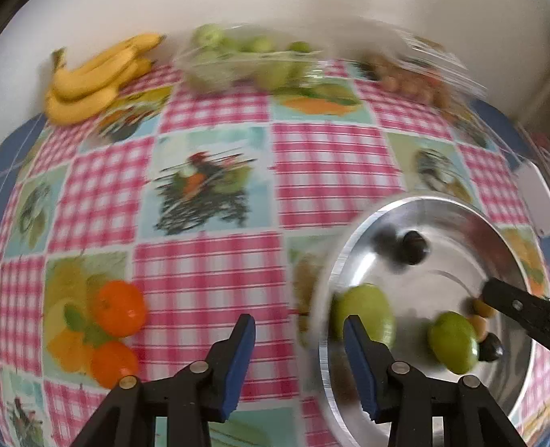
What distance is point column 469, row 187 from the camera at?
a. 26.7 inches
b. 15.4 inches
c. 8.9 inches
c
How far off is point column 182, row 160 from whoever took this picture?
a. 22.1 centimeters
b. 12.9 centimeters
a
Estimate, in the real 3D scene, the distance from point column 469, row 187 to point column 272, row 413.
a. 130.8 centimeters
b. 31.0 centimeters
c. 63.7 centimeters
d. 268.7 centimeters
b
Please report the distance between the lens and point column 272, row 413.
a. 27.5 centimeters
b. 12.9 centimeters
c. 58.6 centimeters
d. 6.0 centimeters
b
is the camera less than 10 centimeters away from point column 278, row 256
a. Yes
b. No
b
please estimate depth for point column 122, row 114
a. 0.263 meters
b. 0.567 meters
a
